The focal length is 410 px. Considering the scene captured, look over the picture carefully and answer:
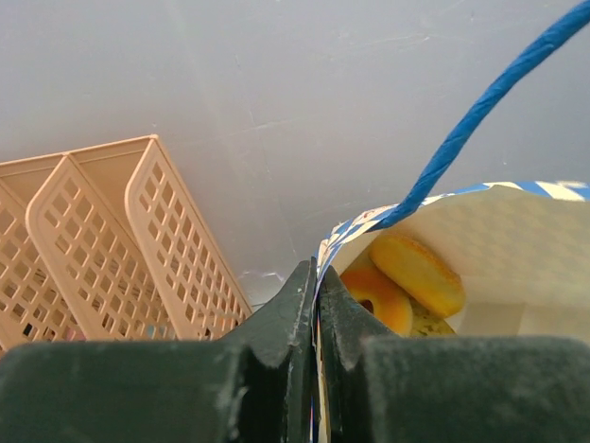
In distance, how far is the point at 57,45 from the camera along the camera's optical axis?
0.340 meters

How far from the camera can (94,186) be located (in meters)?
0.381

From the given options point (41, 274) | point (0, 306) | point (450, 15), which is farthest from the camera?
point (41, 274)

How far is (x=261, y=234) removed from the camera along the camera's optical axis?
0.487 metres

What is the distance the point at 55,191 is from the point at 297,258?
0.893ft

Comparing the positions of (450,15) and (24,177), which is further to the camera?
(24,177)

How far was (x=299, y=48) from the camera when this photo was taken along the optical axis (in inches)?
13.74

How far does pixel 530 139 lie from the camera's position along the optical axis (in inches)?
16.30

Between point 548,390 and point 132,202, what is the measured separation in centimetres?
30.3

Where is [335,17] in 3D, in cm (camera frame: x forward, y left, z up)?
(33.2, -3.3, 16.6)

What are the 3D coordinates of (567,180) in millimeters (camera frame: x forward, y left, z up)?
(453, -318, 48)

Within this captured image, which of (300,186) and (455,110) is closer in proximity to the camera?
(455,110)

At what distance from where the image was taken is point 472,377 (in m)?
0.031

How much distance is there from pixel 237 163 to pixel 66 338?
0.253 meters

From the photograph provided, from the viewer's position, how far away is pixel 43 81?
1.177 feet

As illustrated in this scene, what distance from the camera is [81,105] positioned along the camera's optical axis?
375 mm
